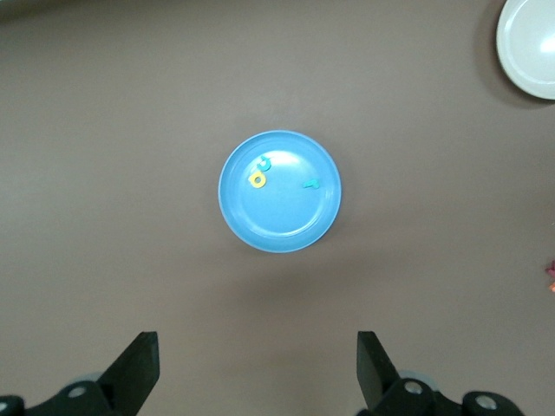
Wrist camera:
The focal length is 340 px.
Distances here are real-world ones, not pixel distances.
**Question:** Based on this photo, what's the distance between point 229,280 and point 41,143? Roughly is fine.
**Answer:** Roughly 16 inches in a straight line.

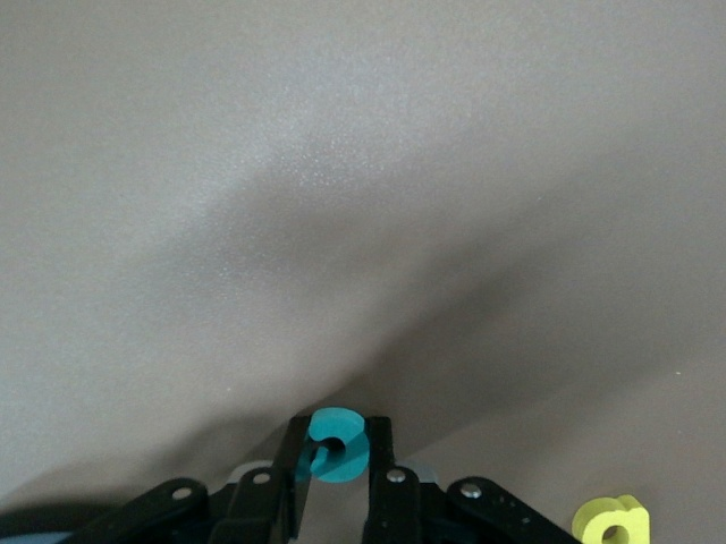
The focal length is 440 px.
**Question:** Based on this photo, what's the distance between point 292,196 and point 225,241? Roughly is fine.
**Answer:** Roughly 1 inch in a straight line.

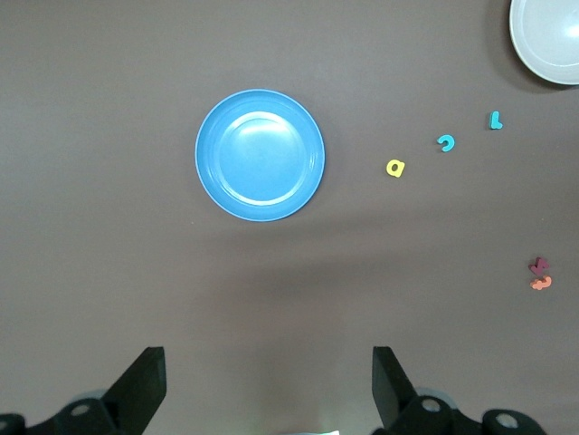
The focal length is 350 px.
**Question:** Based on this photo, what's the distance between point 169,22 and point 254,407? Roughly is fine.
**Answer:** Roughly 26 inches in a straight line.

